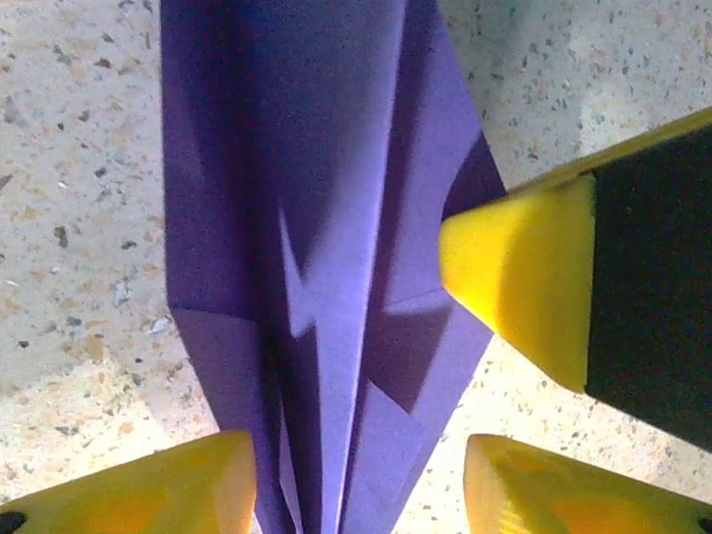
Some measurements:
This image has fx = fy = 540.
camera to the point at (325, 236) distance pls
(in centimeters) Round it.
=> approx. 11 centimeters
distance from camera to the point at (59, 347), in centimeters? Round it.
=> approx. 11 centimeters
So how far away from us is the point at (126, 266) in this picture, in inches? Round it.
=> approx. 4 inches
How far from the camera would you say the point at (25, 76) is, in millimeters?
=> approx. 100 millimeters
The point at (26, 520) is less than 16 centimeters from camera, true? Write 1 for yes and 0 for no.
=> 1
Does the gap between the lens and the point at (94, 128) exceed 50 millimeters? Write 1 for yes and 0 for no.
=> 1
